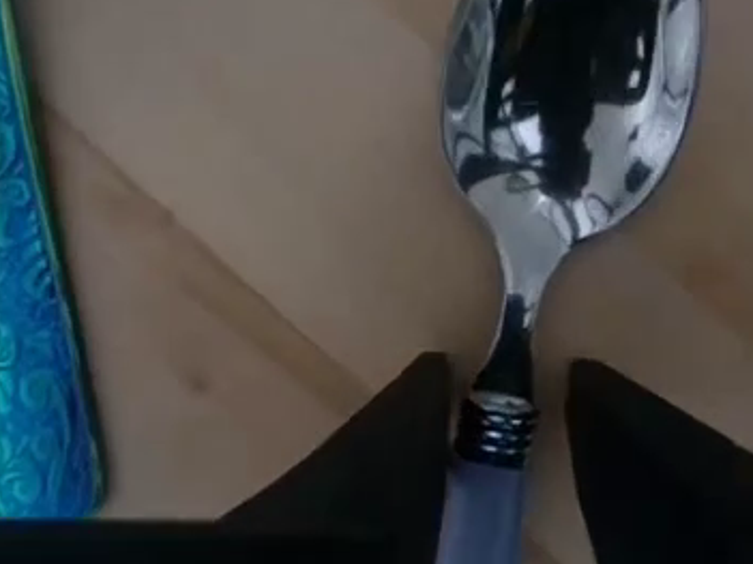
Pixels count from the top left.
* **end-effector offset to the silver spoon at (571,56):** Right 0 inches; up 2 inches; back 0 inches
* **end-effector offset to the teal-handled spoon at (22,249):** Left 3 inches; up 1 inch; back 0 inches
